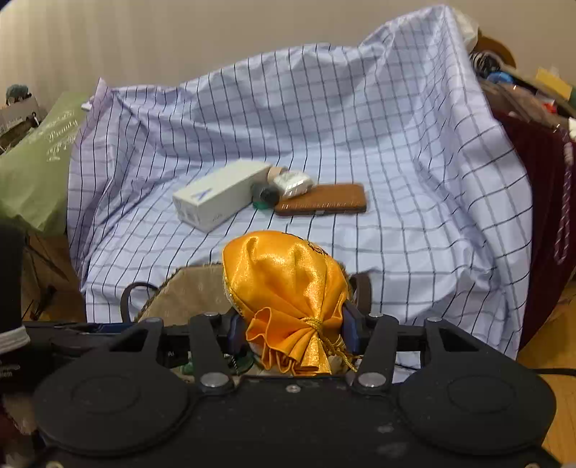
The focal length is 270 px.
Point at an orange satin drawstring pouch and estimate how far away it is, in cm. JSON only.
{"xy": [288, 284], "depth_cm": 10.8}
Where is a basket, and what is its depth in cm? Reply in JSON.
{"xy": [191, 292], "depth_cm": 35.5}
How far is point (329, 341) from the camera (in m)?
0.105
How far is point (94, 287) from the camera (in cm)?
37.3
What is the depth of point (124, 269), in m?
0.396
